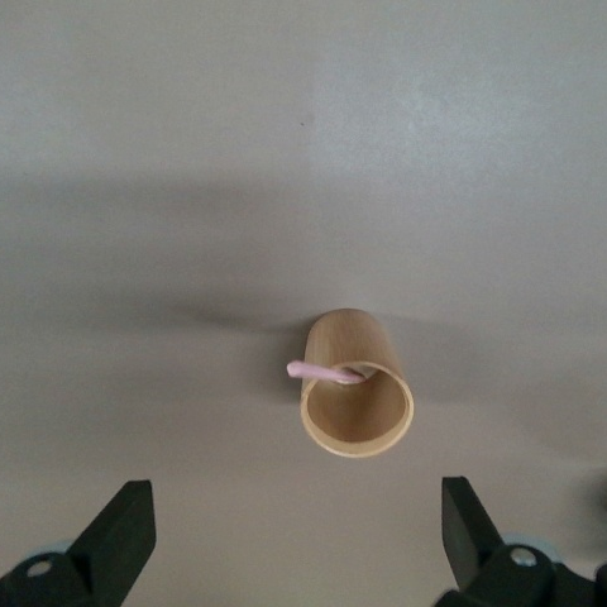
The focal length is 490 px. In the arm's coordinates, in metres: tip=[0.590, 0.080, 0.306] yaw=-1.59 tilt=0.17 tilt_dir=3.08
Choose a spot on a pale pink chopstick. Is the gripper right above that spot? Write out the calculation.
Pale pink chopstick: pixel (301, 369)
Going straight down, the gripper lands at: (318, 278)
Offset right in the image ≈ -0.006 m
Offset up in the image ≈ -0.006 m
Image right, in the arm's axes = (cos(yaw), sin(yaw)) = (cos(-1.59), sin(-1.59)) = (-0.019, -1.000)
Image up, in the arm's axes = (-sin(yaw), cos(yaw)) = (1.000, -0.019)
Move = offset right * image right + offset up * image up = -0.006 * (-0.019, -1.000) + (-0.006) * (1.000, -0.019) = (-0.006, 0.006) m
Goal = tip + move = (0.590, 0.080) + (-0.006, 0.006) = (0.584, 0.086) m
Length of the move = sqrt((-0.006)^2 + 0.006^2) = 0.008 m
Lined up (within 0.02 m)? 0.008 < 0.02, so yes
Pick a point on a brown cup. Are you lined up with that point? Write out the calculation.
Brown cup: pixel (355, 420)
Going straight down, the gripper lands at: (318, 278)
Offset right in the image ≈ 0.031 m
Offset up in the image ≈ -0.103 m
Image right, in the arm's axes = (cos(yaw), sin(yaw)) = (cos(-1.59), sin(-1.59)) = (-0.019, -1.000)
Image up, in the arm's axes = (-sin(yaw), cos(yaw)) = (1.000, -0.019)
Move = offset right * image right + offset up * image up = 0.031 * (-0.019, -1.000) + (-0.103) * (1.000, -0.019) = (-0.104, -0.029) m
Goal = tip + move = (0.590, 0.080) + (-0.104, -0.029) = (0.486, 0.051) m
Length of the move = sqrt((-0.104)^2 + (-0.029)^2) = 0.108 m
Lined up (within 0.02 m)? 0.108 >= 0.02, so no
